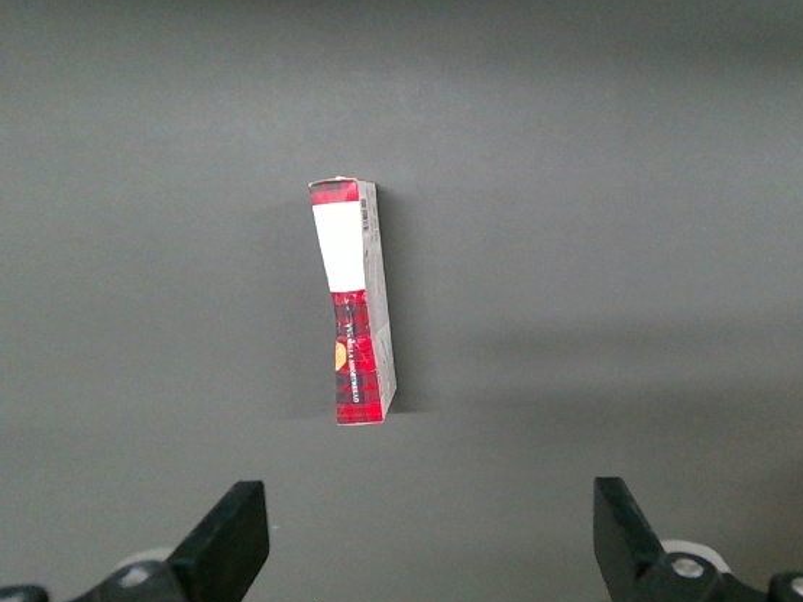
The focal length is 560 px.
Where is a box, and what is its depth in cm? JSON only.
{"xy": [345, 210], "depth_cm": 43.0}
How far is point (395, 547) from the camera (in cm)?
58.7
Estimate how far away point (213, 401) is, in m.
0.553
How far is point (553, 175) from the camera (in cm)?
51.2
